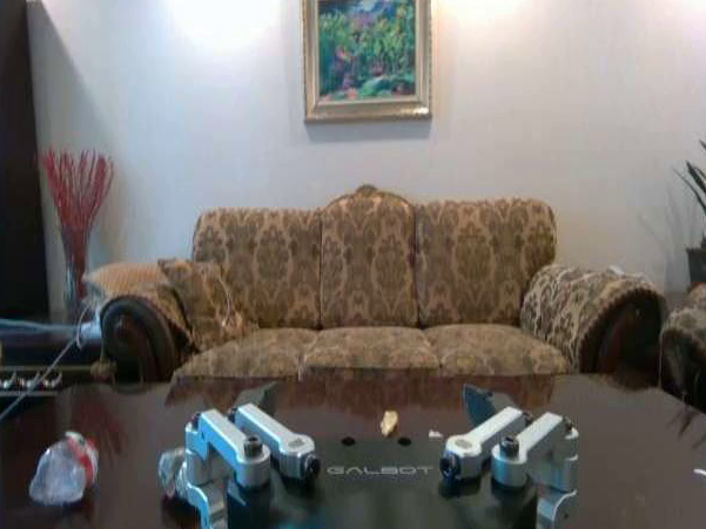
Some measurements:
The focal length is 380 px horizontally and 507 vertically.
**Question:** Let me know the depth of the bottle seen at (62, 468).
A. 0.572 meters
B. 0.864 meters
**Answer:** A. 0.572 meters

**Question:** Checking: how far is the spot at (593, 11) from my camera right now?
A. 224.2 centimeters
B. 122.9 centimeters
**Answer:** A. 224.2 centimeters

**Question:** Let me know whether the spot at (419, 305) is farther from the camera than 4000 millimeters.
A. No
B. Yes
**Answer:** A. No

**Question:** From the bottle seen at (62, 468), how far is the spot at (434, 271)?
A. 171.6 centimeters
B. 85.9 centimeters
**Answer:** A. 171.6 centimeters

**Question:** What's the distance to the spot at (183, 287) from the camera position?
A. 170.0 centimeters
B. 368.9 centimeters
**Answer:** A. 170.0 centimeters

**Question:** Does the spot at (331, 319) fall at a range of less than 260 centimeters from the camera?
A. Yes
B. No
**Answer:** A. Yes

